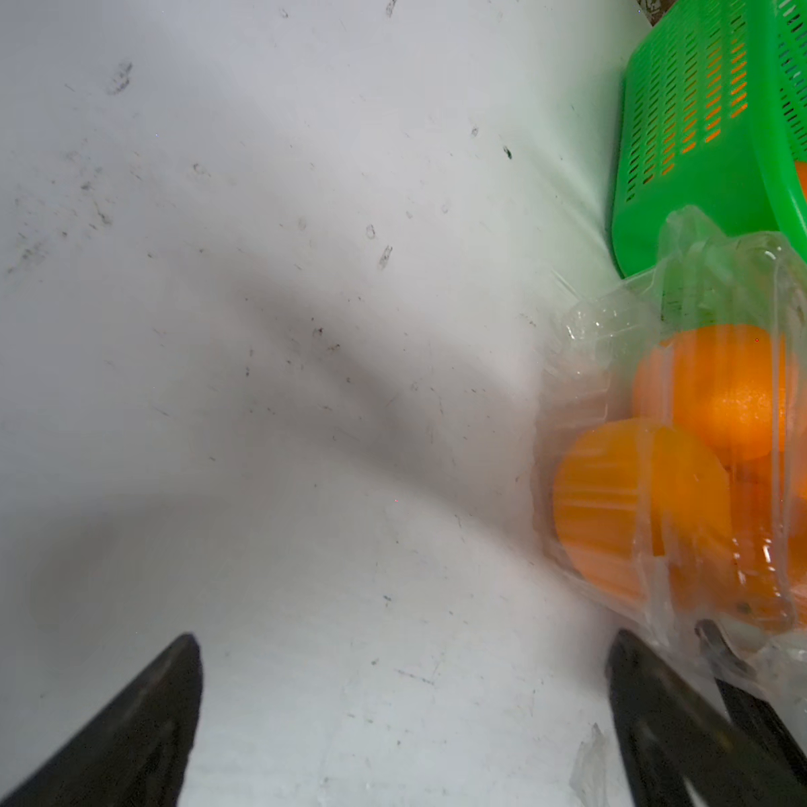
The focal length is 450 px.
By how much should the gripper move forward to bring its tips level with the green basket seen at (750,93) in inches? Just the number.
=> 6.5
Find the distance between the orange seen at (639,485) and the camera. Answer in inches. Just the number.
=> 6.6
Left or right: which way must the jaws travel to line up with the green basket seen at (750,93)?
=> right
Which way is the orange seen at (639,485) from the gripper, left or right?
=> right
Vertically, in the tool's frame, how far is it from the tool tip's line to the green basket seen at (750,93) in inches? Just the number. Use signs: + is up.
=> +4.3
